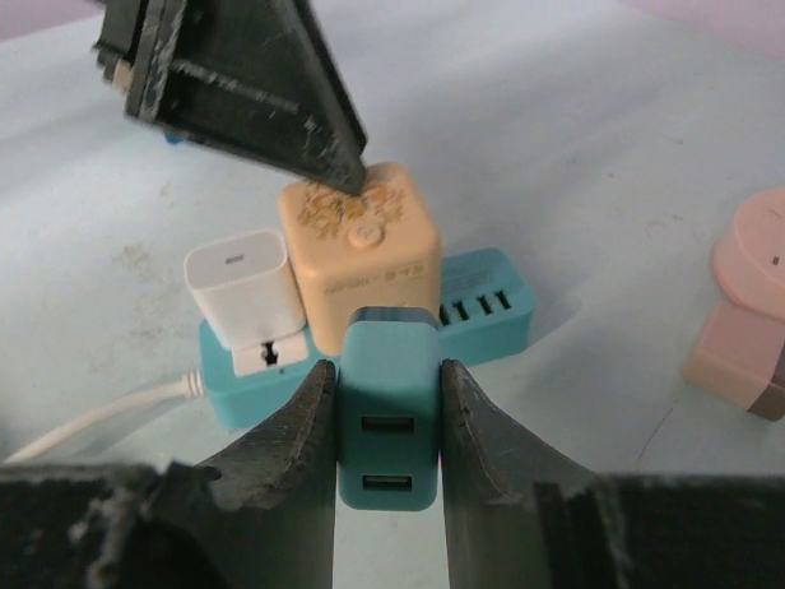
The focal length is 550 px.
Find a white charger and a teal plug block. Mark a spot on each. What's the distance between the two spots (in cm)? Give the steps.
White charger: pixel (238, 273), depth ≈ 22.1 cm
Teal plug block: pixel (389, 362), depth ≈ 13.4 cm
Difference across the image ≈ 6.7 cm
Depth difference = 22.1 − 13.4 = 8.7 cm
Distance = √(difference across the image² + depth difference²) = √(6.7² + 8.7²) = 11.0 cm
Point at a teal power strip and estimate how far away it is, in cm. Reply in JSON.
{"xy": [487, 309], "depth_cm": 26.7}
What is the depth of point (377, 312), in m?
0.154
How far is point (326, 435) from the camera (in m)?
0.107
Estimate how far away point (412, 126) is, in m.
0.422
